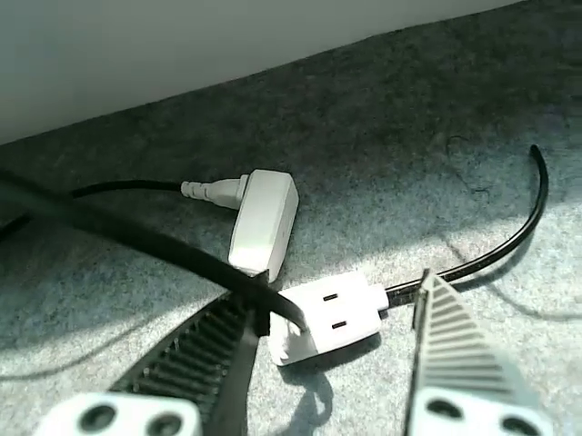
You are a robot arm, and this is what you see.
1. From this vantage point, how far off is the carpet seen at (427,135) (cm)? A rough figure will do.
22 cm
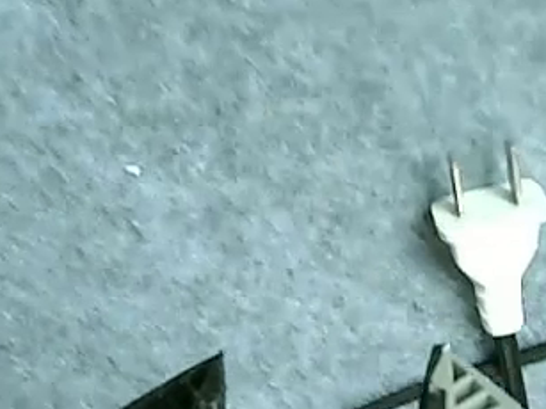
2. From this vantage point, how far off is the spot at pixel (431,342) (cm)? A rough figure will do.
21 cm
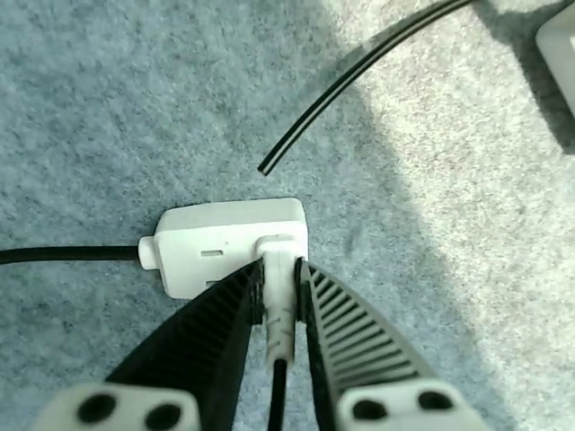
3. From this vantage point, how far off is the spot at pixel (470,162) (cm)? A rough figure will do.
14 cm
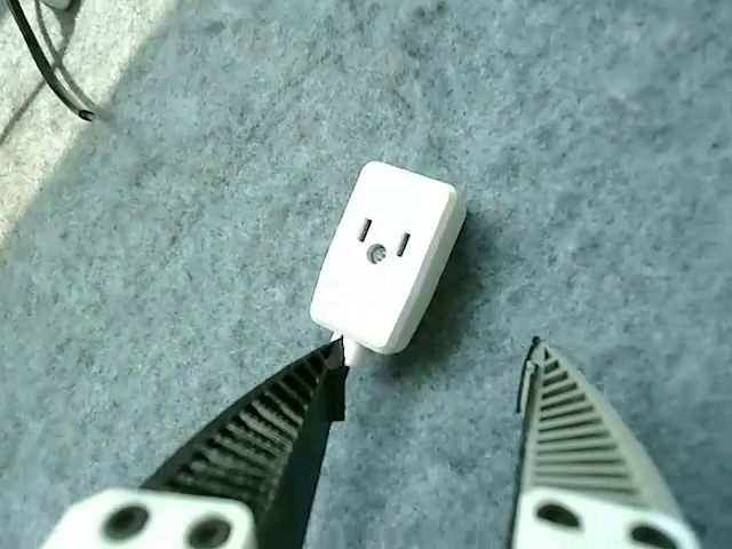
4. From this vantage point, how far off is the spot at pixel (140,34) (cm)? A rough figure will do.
20 cm
